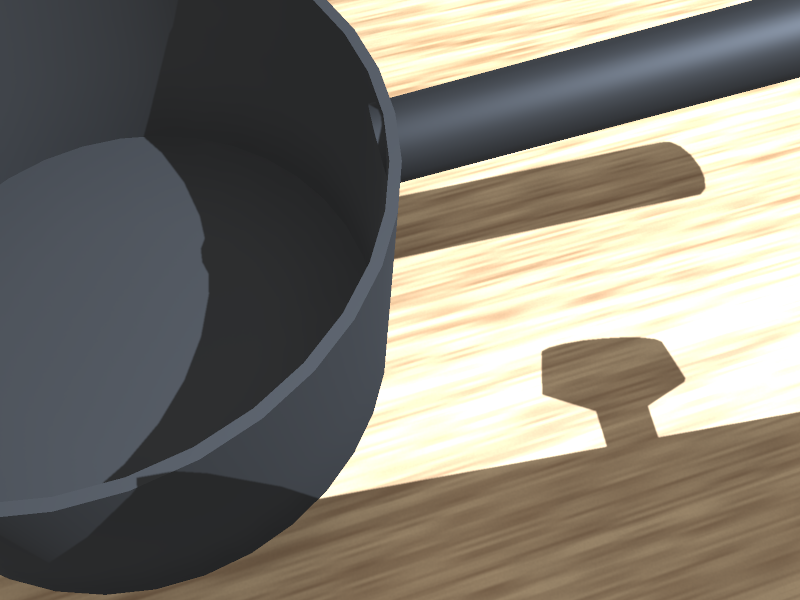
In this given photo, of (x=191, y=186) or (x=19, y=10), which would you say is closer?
(x=19, y=10)

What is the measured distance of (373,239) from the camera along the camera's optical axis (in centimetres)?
28.3

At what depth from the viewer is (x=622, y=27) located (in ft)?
1.212

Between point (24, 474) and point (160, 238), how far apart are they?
89mm

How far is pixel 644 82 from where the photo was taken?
222 mm

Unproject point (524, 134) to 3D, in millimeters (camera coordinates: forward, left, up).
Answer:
(227, -31, 41)

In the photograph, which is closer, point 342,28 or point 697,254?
point 342,28

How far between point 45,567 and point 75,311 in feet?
0.327

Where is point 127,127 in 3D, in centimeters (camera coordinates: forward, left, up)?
(32.8, 9.8, 6.2)

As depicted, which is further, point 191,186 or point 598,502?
point 191,186

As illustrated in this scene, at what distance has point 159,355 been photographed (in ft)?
0.961

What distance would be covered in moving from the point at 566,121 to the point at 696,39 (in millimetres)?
36

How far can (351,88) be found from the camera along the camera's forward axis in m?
0.250

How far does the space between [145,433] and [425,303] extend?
0.100 meters

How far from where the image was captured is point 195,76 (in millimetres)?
304

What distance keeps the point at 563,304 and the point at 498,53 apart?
11.3cm

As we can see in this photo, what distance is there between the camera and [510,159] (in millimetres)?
337

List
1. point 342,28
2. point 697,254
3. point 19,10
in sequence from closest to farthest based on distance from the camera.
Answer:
1. point 342,28
2. point 19,10
3. point 697,254

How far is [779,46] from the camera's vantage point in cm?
22.0

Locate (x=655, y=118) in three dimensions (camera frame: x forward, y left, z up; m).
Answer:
(0.348, -0.098, 0.069)

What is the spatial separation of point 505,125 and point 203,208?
135 mm

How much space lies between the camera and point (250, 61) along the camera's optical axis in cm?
28.8

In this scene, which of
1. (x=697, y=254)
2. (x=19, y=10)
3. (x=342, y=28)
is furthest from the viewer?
(x=697, y=254)
